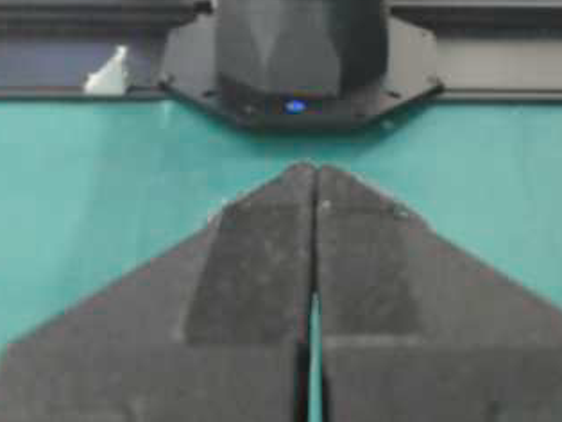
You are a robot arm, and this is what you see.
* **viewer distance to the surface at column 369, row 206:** 0.13 m
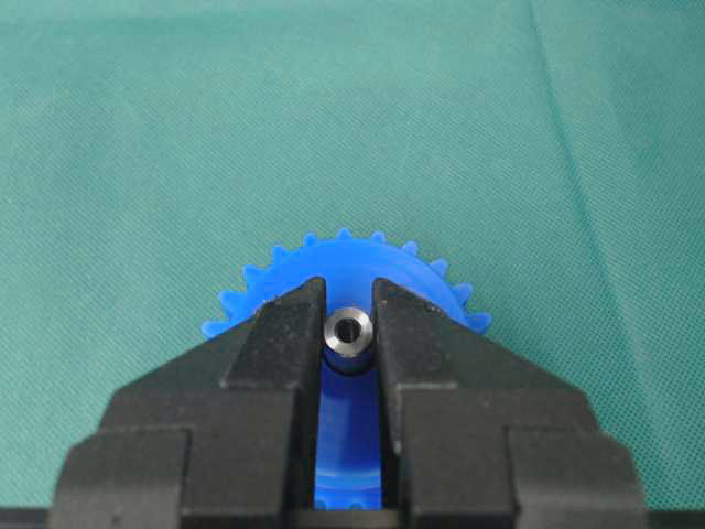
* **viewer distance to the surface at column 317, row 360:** 0.14 m
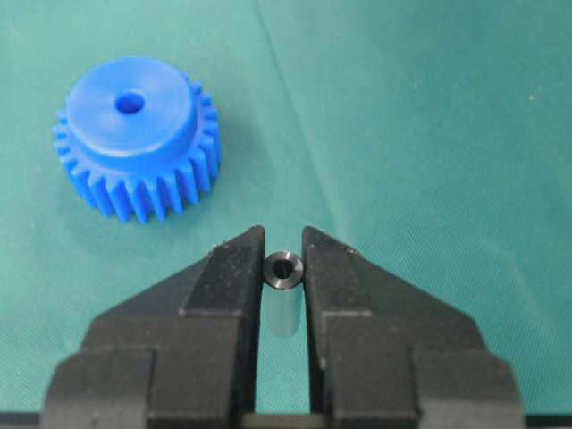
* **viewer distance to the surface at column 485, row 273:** 0.28 m
